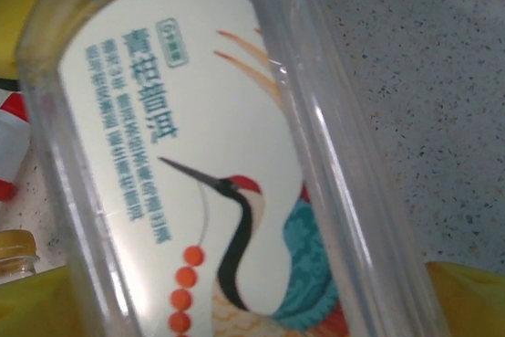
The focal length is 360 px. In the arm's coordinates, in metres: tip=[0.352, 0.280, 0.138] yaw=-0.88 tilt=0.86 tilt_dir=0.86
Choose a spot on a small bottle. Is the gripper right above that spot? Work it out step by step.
Small bottle: at (6, 258)
Going straight down, the gripper lands at: (300, 287)
Offset right in the picture: about -0.166 m
Offset up in the picture: about 0.017 m
Picture right, in the arm's axes = (cos(yaw), sin(yaw)) = (cos(-0.88), sin(-0.88)) = (0.637, -0.771)
Picture up, in the arm's axes = (-sin(yaw), cos(yaw)) = (0.771, 0.637)
Move = offset right * picture right + offset up * picture up = -0.166 * (0.637, -0.771) + 0.017 * (0.771, 0.637) = (-0.093, 0.139) m
Goal = tip + move = (0.352, 0.280) + (-0.093, 0.139) = (0.259, 0.419) m
Distance to move = sqrt((-0.093)^2 + 0.139^2) = 0.167 m
Lined up (within 0.02 m)? 0.167 >= 0.02, so no
